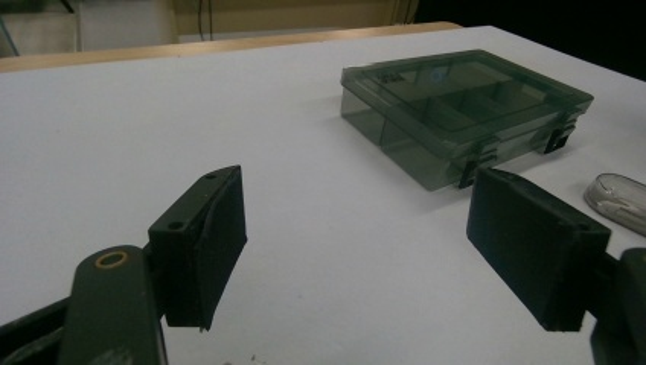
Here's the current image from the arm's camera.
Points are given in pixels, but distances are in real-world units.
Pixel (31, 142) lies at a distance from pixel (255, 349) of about 24 centimetres.
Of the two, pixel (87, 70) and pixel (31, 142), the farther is pixel (87, 70).
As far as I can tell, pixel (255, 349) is 15 centimetres from the camera.
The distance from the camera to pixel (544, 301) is 7 centimetres.
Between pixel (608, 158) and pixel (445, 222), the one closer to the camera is pixel (445, 222).
